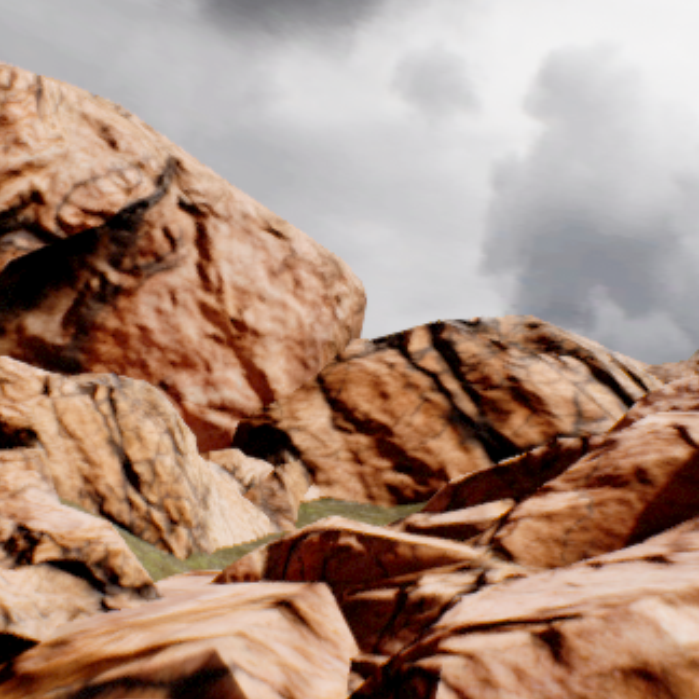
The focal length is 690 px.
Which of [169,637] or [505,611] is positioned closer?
[505,611]

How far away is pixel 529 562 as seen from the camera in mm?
13334

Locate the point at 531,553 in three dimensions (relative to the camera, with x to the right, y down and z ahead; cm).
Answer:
(326, 370, 1348)

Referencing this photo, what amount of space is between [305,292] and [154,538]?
22125 millimetres

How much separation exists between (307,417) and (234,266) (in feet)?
29.7

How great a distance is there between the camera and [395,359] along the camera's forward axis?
39800 mm

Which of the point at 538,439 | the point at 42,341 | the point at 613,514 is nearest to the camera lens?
the point at 613,514

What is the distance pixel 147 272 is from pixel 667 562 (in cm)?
2925

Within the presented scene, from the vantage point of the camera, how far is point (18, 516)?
1495 cm

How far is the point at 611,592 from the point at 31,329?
28924 mm

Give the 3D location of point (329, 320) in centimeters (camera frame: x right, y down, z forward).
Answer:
(-140, -181, 4058)

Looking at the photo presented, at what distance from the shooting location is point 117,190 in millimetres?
32210

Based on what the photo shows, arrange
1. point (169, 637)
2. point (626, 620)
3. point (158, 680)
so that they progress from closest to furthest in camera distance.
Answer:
point (626, 620), point (158, 680), point (169, 637)

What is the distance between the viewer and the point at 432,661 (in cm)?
784

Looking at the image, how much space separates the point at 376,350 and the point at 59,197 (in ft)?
63.9

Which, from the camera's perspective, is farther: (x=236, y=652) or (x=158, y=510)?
(x=158, y=510)

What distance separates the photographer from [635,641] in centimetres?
758

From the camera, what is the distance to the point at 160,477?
21141 mm

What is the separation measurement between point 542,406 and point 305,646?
26.6m

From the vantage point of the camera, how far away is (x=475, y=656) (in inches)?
299

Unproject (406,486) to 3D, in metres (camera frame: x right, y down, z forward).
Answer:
(2.42, 6.18, 32.75)

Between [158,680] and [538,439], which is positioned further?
[538,439]

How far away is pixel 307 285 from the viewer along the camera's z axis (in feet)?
132
